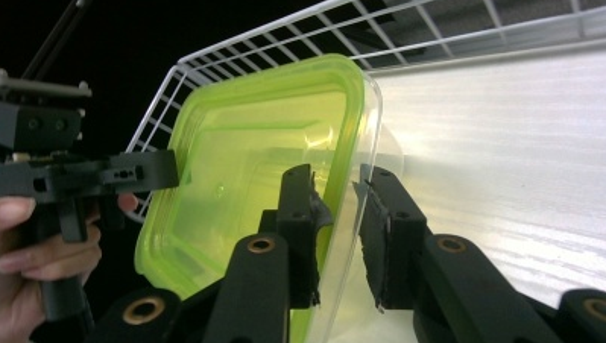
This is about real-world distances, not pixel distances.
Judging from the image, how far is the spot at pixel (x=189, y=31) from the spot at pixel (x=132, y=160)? 107.8 cm.
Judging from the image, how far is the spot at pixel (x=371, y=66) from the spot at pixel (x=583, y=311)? 17.1 cm.
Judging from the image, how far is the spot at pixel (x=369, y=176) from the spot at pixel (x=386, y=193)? 1.2 cm.
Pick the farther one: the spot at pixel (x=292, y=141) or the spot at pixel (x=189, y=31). The spot at pixel (x=189, y=31).
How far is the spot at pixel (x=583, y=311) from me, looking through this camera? 5.0 cm.
